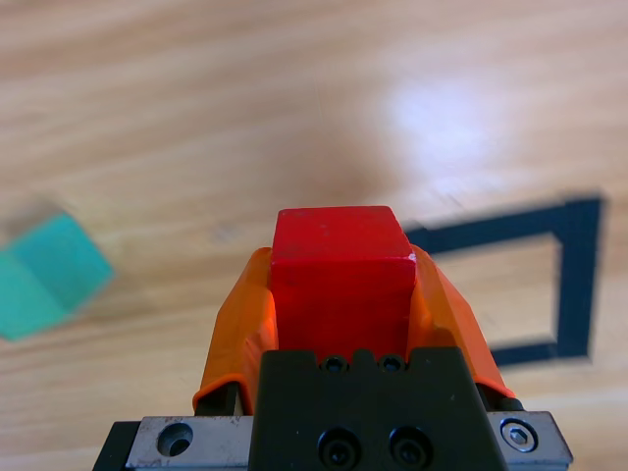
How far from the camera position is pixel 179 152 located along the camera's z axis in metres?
0.178

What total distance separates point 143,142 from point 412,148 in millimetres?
122

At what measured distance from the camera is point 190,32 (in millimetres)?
156

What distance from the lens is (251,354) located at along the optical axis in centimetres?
9.5

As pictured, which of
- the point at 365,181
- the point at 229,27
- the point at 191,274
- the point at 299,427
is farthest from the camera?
the point at 191,274

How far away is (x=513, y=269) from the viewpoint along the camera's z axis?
193 millimetres

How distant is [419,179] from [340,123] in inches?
1.74

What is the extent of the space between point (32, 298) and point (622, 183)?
0.268 m

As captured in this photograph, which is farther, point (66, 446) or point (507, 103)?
point (66, 446)

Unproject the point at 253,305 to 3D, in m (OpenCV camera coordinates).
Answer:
(-0.016, 0.019, 0.107)

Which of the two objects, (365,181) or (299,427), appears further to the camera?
(365,181)

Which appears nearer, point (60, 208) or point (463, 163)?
point (463, 163)

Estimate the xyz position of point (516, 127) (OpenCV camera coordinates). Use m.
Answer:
(0.086, -0.047, 0.163)

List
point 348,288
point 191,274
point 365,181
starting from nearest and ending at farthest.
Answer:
point 348,288, point 365,181, point 191,274

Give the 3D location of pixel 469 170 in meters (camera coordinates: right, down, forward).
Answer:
(0.070, -0.031, 0.172)

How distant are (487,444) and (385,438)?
1.6cm

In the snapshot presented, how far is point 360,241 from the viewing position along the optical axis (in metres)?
0.115

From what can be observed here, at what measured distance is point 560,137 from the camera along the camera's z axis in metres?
0.163

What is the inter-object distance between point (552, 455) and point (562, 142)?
0.459 feet

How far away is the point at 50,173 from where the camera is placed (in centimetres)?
18.7

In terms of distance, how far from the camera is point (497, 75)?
15.5 centimetres

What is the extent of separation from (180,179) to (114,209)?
0.040m

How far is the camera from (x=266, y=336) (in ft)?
0.331
